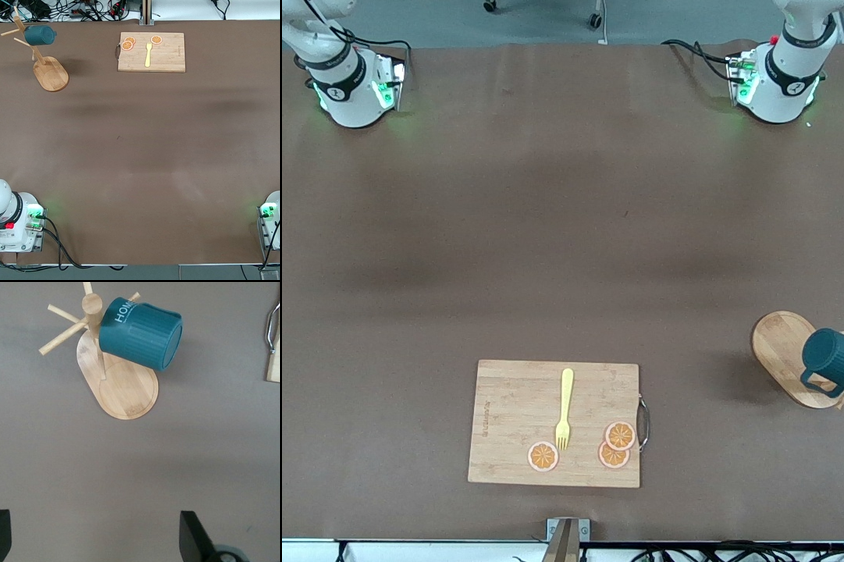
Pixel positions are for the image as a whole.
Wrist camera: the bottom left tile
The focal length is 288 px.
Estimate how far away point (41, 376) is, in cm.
62.9
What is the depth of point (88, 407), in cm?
63.9
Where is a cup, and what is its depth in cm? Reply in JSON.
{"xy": [141, 334], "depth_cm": 37.3}
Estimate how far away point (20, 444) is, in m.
0.645
